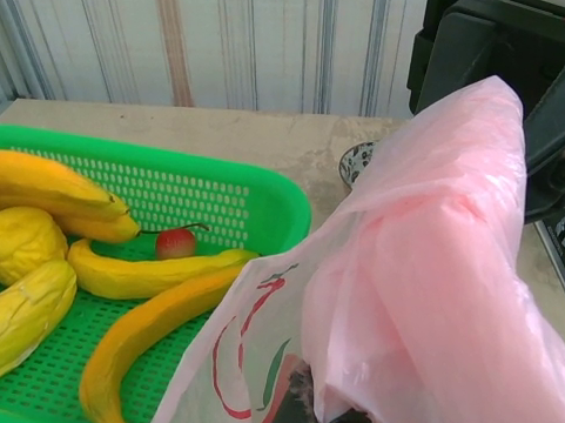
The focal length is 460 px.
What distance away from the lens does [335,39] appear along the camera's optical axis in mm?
670

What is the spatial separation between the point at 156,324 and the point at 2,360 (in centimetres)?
11.5

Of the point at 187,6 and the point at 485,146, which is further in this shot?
the point at 187,6

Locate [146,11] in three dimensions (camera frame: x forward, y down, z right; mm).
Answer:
(668, -283, -192)

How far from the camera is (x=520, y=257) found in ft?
1.53

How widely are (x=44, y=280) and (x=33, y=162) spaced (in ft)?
0.32

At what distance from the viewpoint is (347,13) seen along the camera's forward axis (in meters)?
0.64

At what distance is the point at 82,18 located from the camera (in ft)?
2.24

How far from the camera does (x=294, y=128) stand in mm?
654

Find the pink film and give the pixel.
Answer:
(445, 266)

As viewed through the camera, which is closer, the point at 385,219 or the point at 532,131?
the point at 385,219

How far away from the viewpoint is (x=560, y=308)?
1.372 feet

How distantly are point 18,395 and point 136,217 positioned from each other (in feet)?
0.61

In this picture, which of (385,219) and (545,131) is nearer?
(385,219)

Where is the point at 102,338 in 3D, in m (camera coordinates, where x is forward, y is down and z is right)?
(0.357, 0.098, -0.138)

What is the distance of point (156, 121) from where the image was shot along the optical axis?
26.15 inches

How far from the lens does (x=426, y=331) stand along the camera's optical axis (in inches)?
2.99
